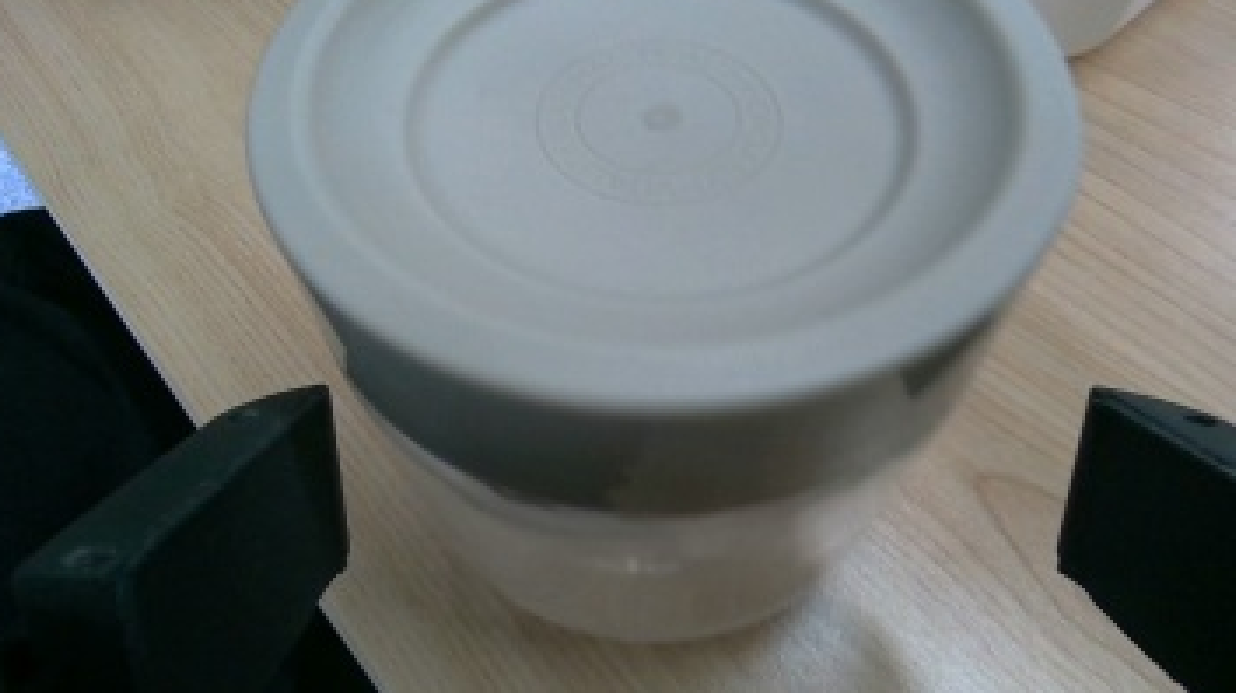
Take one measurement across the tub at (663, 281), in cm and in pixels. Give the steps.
True span ≈ 5.6 cm
Edge pixels: (316, 295), (1013, 295)
Span in the image = 1013 − 316 = 697 px
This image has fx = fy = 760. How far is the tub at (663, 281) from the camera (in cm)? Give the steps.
Distance from the camera = focal length × true span ÷ span in the image = 760 × 5.6 ÷ 697 = 6.1 cm
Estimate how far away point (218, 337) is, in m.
0.16
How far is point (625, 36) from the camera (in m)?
0.09
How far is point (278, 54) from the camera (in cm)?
7.7
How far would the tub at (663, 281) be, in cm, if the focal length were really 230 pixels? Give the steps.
Distance from the camera = focal length × true span ÷ span in the image = 230 × 5.6 ÷ 697 = 1.8 cm
